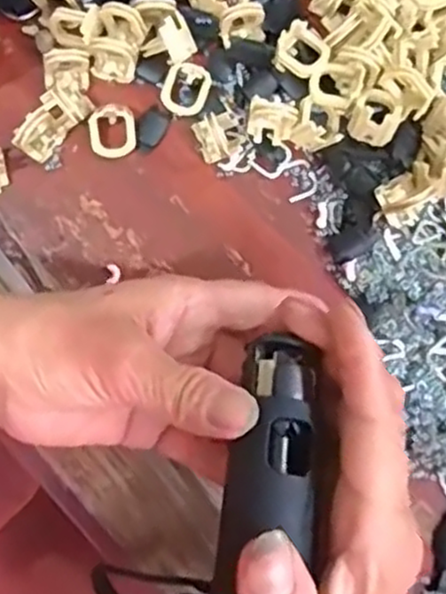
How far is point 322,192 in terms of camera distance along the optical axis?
0.336 metres

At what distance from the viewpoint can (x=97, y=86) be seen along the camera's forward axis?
1.072 ft

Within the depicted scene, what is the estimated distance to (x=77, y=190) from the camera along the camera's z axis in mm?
329

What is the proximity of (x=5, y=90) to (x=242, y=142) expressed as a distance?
120 mm

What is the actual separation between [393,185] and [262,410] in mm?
147

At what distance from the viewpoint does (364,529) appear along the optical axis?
0.223m

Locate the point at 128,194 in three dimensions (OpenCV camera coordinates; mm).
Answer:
(-46, -50, 331)

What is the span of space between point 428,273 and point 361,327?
110mm

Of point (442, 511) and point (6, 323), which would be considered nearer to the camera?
point (6, 323)

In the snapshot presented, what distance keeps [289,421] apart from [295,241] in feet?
0.396

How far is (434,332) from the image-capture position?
1.081 feet

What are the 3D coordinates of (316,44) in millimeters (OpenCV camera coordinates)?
(45, -122, 322)

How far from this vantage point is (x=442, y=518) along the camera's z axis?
338 millimetres

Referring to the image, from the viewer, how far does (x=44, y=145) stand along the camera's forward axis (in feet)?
1.063

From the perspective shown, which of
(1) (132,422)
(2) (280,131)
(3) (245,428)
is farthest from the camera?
(2) (280,131)

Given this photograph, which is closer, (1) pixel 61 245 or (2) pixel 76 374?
(2) pixel 76 374

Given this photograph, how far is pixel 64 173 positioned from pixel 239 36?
0.360 feet

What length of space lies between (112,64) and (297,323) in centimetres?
16.6

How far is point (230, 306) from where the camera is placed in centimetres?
27.4

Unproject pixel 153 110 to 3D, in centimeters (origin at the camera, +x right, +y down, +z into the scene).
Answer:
(-3.4, -9.3, 33.3)

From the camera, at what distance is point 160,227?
33.3 cm

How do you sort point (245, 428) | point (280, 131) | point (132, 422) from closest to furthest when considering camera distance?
point (245, 428)
point (132, 422)
point (280, 131)

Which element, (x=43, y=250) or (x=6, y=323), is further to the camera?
(x=43, y=250)
